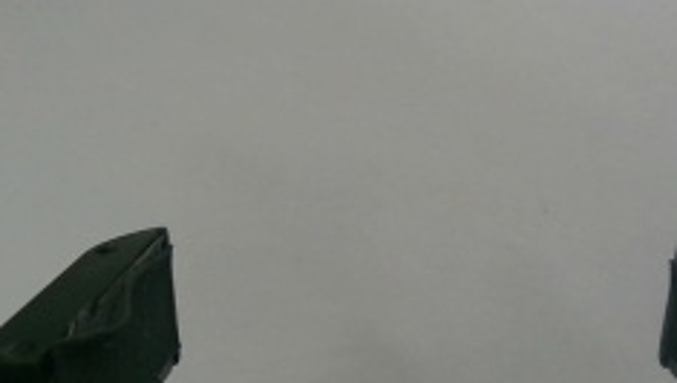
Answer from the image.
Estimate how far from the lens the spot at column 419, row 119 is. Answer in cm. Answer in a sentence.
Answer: Measured from the camera, the spot at column 419, row 119 is 20 centimetres away.
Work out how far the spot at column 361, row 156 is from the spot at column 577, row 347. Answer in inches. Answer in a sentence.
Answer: The vector from the spot at column 361, row 156 to the spot at column 577, row 347 has a length of 3 inches.
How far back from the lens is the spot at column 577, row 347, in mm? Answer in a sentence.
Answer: The spot at column 577, row 347 is at a depth of 153 millimetres.
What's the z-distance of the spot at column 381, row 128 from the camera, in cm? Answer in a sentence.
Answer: Seen from the camera, the spot at column 381, row 128 lies at a depth of 19 centimetres.
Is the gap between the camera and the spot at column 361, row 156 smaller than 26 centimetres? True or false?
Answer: True.
